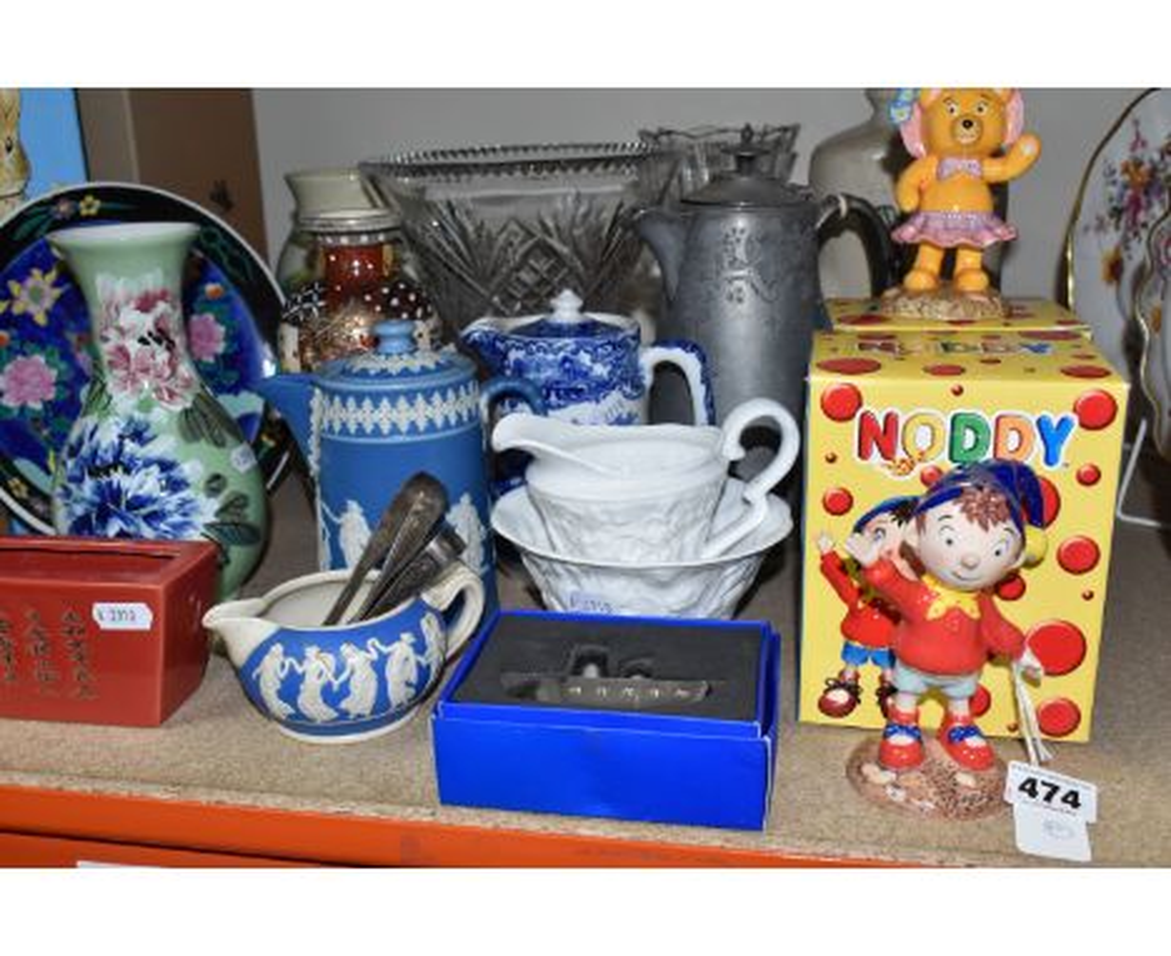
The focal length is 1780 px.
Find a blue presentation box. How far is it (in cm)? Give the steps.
Position in the image: (614, 737)
Opposite edges: (434, 742), (774, 732)
Size in pixels = √((774 - 434)² + (742 - 732)²) = 340 px
True size ≈ 17.7 cm
Distance = focal length · true size / size in pixels = 1780 · 17.7 / 340 = 92.7 cm
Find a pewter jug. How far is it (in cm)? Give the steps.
Position in the image: (749, 281)
Opposite edges: (719, 411), (749, 131)
Size in pixels = √((749 - 719)² + (411 - 131)²) = 282 px
True size ≈ 18.2 cm
Distance = focal length · true size / size in pixels = 1780 · 18.2 / 282 = 114.9 cm
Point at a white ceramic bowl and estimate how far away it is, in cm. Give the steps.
Position in the image: (641, 576)
Opposite edges: (521, 559), (759, 569)
Size in pixels = √((759 - 521)² + (569 - 559)²) = 238 px
True size ≈ 14.2 cm
Distance = focal length · true size / size in pixels = 1780 · 14.2 / 238 = 106.2 cm
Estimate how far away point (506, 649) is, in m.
1.004
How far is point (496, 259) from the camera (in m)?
1.256
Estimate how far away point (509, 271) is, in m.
1.262
